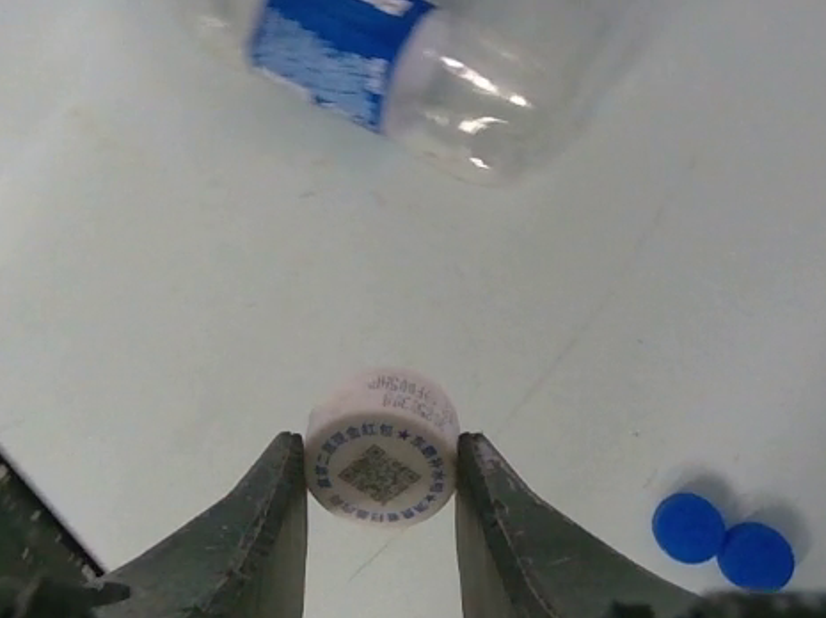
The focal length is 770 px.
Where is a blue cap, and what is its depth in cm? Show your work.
Pixel: (686, 519)
Edge pixels: (663, 502), (715, 554)
Size in the image = √((715 - 663)² + (554 - 502)²) = 74 px
Physical size ≈ 3.1 cm
Distance = focal length · physical size / size in the image = 770 · 3.1 / 74 = 32.3 cm
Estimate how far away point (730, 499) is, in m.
0.343
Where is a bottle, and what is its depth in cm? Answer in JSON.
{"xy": [466, 84], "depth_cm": 32.7}
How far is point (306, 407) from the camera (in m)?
0.386
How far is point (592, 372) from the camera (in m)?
0.358
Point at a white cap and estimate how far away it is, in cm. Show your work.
Pixel: (382, 430)
Edge pixels: (382, 368), (382, 524)
Size in the image = 524 - 368 = 156 px
Physical size ≈ 2.9 cm
Distance = focal length · physical size / size in the image = 770 · 2.9 / 156 = 14.3 cm
